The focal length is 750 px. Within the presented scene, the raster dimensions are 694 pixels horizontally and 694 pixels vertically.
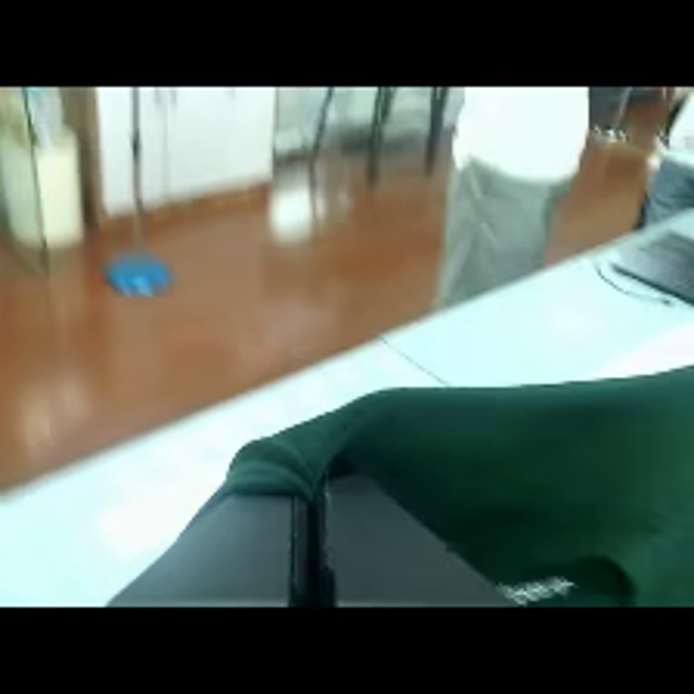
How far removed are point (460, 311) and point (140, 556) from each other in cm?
77.0

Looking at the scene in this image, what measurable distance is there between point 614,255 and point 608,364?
41.7 centimetres

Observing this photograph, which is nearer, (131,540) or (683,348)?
(131,540)

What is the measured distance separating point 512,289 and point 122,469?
2.807 feet

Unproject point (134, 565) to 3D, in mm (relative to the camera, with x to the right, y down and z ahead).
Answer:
(-209, 229, 825)

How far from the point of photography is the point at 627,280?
1.525 metres

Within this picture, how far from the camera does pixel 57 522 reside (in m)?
0.862

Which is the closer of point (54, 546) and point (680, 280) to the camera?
point (54, 546)

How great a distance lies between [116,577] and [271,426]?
0.322 metres

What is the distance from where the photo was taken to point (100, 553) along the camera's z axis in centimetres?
83.2

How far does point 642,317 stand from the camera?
1399 mm

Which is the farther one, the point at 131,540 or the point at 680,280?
the point at 680,280

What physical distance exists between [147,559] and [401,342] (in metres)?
0.593

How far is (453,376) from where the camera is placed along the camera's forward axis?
1.199 meters

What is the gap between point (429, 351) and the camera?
1.248 meters

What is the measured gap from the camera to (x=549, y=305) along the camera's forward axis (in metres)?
1.419

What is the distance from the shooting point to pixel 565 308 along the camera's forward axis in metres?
1.414

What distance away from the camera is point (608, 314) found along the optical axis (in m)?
1.401

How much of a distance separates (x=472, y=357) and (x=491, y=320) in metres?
0.141

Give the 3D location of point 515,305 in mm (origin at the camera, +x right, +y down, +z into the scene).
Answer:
(364, -102, 1410)

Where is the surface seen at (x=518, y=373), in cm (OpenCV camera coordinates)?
(32.2, 2.4, 122.6)
